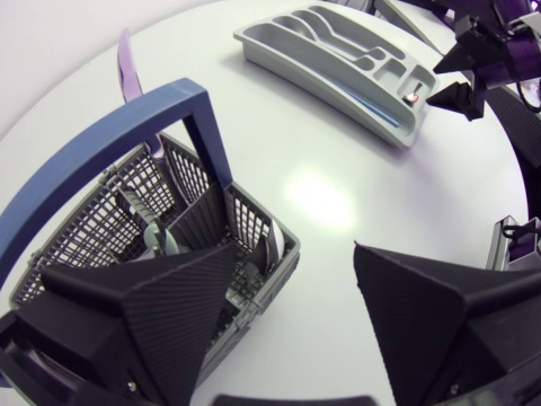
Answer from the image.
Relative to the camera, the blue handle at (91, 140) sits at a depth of 7 centimetres.
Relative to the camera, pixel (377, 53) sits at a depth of 43 centimetres.
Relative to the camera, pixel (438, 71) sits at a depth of 31 centimetres.
